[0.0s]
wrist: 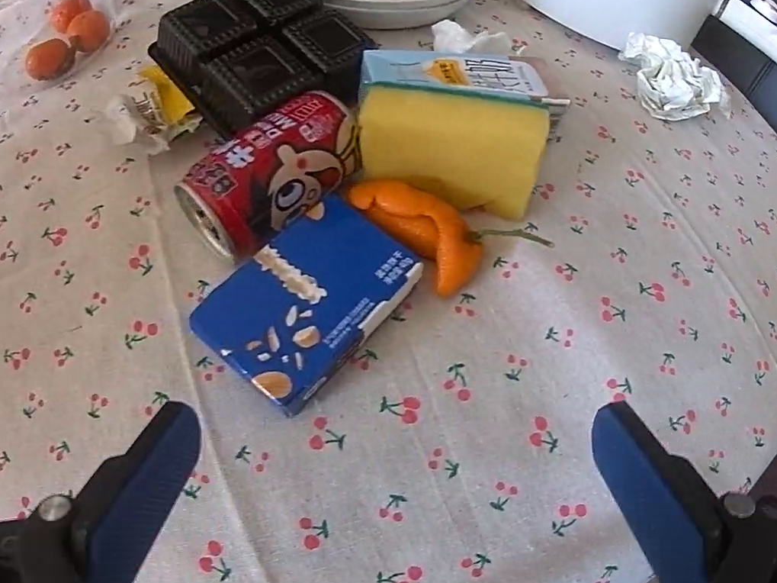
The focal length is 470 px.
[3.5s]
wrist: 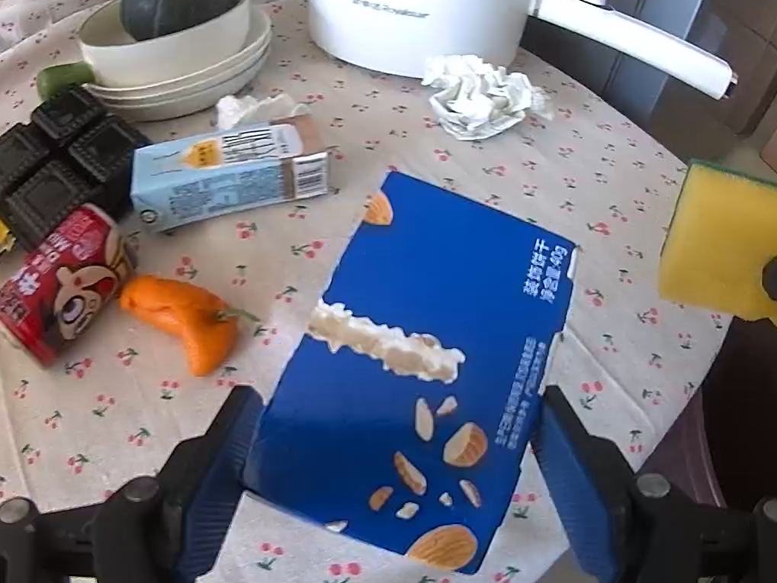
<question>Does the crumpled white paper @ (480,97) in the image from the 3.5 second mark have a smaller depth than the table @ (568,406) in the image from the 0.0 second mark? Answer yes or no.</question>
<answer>no</answer>
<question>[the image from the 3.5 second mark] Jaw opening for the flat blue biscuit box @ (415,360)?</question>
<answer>5.7cm</answer>
